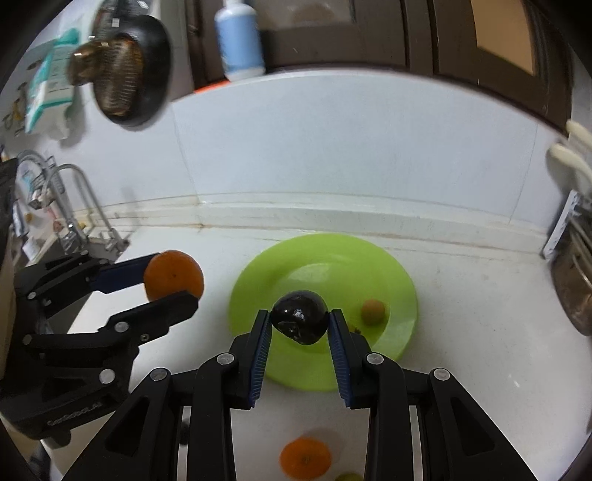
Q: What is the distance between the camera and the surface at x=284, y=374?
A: 18.9 centimetres.
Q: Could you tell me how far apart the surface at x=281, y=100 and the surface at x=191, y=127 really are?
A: 15.5 centimetres.
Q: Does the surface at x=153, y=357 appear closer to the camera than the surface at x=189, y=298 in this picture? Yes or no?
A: No.
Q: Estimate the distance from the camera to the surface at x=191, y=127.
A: 29.3 centimetres.
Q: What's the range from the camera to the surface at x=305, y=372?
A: 19.2 centimetres.
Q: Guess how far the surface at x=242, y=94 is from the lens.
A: 25.0 centimetres.
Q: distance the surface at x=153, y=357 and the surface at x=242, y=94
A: 36.2 centimetres.
